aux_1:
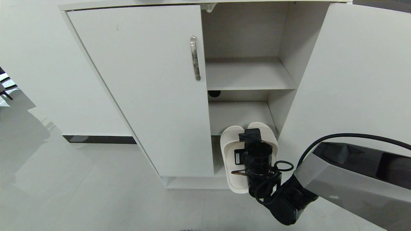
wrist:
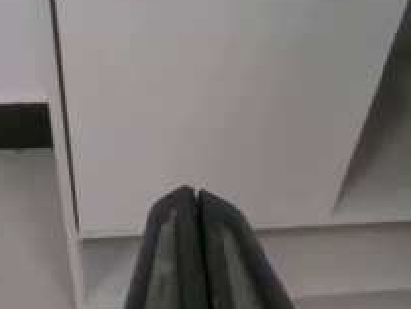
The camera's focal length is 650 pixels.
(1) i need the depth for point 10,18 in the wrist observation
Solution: approximately 66.4 cm
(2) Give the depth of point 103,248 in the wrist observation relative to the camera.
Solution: approximately 63.0 cm
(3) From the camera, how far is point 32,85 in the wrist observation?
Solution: approximately 72.2 cm
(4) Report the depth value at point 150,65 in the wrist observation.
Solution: approximately 43.8 cm
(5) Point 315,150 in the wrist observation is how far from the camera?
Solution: approximately 51.2 cm
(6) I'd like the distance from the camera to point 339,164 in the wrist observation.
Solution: approximately 52.5 cm
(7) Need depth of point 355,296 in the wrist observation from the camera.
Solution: approximately 65.0 cm
